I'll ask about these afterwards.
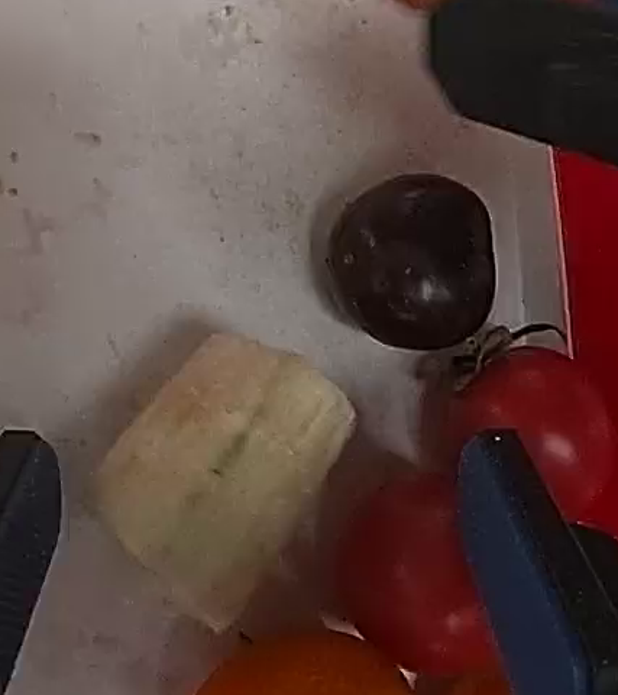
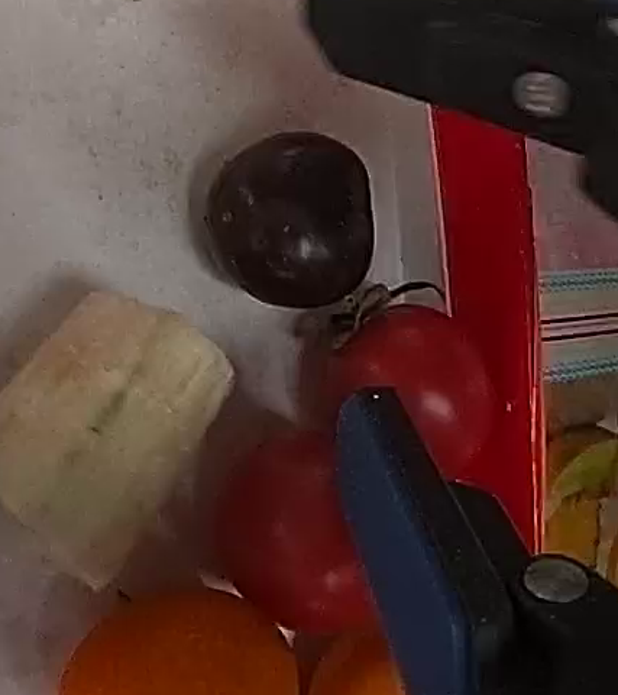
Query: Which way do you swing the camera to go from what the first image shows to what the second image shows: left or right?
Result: Right.
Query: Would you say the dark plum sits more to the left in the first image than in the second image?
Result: No.
